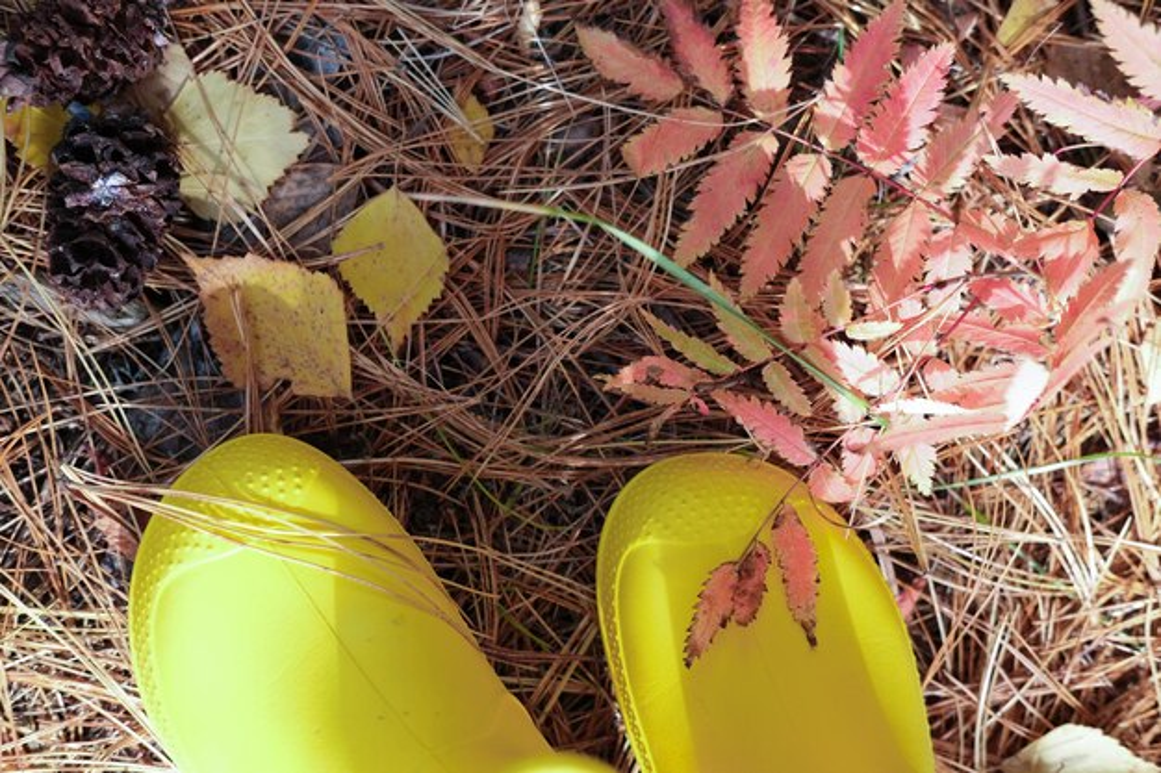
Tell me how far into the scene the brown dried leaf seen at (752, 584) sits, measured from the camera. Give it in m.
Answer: 0.398
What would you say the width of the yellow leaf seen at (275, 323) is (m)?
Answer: 0.039
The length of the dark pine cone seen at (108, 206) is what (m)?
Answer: 0.053
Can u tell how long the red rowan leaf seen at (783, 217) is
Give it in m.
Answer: 0.041
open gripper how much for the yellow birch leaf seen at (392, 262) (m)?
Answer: 0.031
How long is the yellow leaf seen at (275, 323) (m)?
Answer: 0.057
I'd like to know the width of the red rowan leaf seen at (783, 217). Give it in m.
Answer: 0.013
